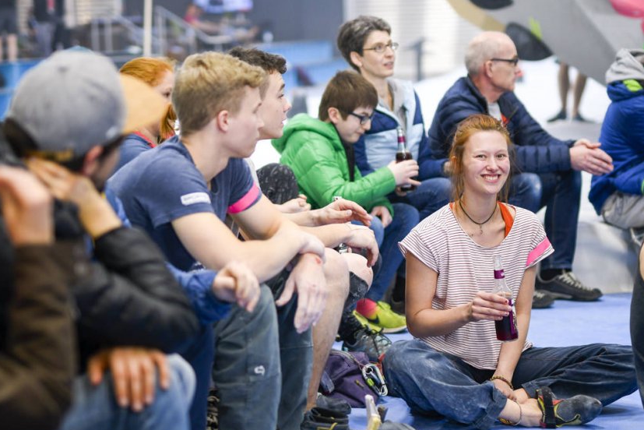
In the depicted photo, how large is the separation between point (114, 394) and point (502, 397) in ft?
6.03

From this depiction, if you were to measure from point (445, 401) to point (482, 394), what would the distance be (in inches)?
5.0

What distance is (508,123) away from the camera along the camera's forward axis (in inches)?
213

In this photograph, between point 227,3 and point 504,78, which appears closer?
point 504,78

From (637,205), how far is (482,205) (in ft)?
7.14

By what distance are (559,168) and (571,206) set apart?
25cm

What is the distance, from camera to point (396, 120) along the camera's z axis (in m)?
5.08

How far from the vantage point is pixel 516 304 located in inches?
139

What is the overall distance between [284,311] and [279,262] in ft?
1.10

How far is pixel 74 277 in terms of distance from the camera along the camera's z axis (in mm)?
1610

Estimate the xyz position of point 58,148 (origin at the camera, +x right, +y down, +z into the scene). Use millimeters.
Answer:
(-462, -117, 1777)

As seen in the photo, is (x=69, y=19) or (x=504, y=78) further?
(x=69, y=19)

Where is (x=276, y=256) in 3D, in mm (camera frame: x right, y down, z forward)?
(-117, 106, 2563)

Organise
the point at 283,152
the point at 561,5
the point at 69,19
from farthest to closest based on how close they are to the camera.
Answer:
the point at 69,19 → the point at 561,5 → the point at 283,152

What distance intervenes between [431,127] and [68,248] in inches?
158

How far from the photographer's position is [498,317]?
322 cm

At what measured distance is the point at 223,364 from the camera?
255 cm

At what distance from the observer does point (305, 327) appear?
2.73 m

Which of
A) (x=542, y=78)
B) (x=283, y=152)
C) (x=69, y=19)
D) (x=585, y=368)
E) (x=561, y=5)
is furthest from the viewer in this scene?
(x=69, y=19)

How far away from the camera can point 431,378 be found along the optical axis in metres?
3.28

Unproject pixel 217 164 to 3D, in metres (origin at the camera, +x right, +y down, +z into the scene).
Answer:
(-0.28, -0.13, 2.71)

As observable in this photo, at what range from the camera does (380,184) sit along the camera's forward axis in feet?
15.0

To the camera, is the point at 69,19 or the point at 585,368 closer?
the point at 585,368
